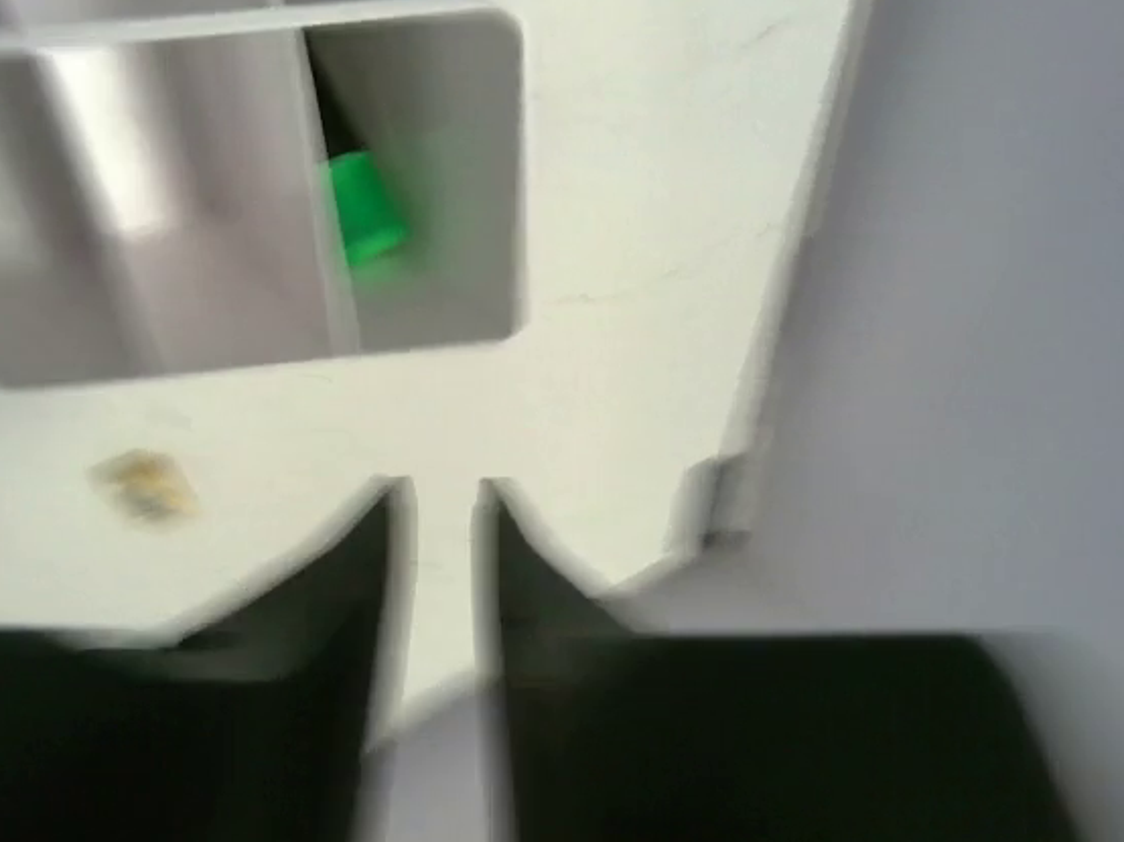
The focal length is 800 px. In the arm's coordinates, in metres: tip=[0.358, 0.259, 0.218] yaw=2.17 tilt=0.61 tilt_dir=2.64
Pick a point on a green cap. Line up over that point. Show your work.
Green cap: at (374, 228)
Spot straight below the gripper: (169, 178)
Error right in the picture: about 0.053 m
Error up in the picture: about -0.011 m
Picture right, in the arm's axes = (cos(yaw), sin(yaw)) = (cos(2.17), sin(2.17)) = (-0.564, 0.826)
Picture up, in the arm's axes = (-sin(yaw), cos(yaw)) = (-0.826, -0.564)
Move = error right * picture right + error up * picture up = 0.053 * (-0.564, 0.826) + (-0.011) * (-0.826, -0.564) = (-0.021, 0.050) m
Target = tip + move = (0.358, 0.259) + (-0.021, 0.050) = (0.337, 0.309) m
Distance to move = sqrt((-0.021)^2 + 0.050^2) = 0.054 m
Already lined up (within 0.02 m)? 0.054 >= 0.02, so no
